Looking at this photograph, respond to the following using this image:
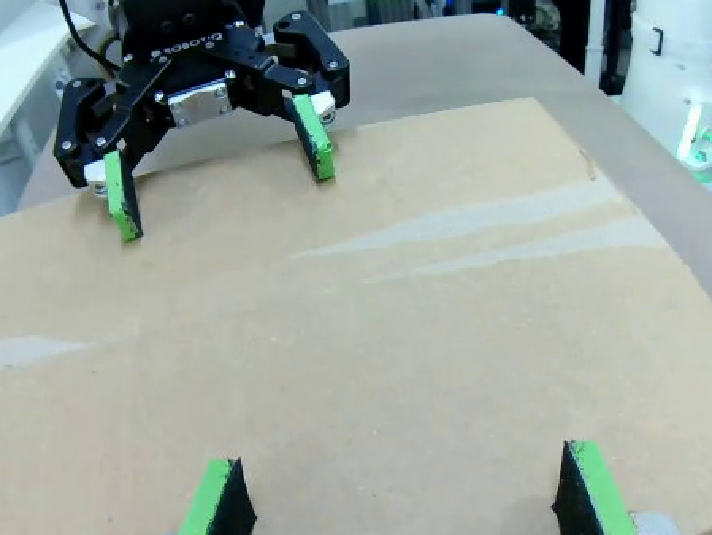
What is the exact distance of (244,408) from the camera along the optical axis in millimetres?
174

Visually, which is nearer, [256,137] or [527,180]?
[527,180]

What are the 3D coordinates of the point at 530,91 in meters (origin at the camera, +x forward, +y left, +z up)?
(0.537, -0.172, 0.176)

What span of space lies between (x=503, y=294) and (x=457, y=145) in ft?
0.331

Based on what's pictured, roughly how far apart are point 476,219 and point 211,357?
0.116m

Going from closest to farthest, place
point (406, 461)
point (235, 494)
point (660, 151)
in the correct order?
point (235, 494), point (406, 461), point (660, 151)

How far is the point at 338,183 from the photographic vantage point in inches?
10.20

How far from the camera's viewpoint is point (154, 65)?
0.274 meters

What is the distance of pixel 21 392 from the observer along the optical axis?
0.611 feet

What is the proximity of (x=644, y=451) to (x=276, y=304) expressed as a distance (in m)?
0.133

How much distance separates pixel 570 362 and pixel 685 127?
1.898ft

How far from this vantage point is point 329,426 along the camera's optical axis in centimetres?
16.6

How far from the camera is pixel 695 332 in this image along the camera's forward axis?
17.3 centimetres

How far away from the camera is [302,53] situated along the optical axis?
0.291m

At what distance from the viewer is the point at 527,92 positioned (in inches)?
21.06

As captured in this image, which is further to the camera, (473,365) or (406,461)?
(473,365)

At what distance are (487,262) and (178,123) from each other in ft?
0.576

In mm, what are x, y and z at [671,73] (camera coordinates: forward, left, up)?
(580, -368, 230)

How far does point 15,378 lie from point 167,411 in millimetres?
72

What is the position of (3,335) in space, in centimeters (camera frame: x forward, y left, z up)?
(20.9, 14.7, -2.7)

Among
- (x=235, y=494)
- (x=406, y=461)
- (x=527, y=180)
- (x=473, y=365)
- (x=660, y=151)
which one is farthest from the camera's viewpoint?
(x=660, y=151)

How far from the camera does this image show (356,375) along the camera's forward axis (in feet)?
0.588

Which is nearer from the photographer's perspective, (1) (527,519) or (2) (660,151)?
(1) (527,519)
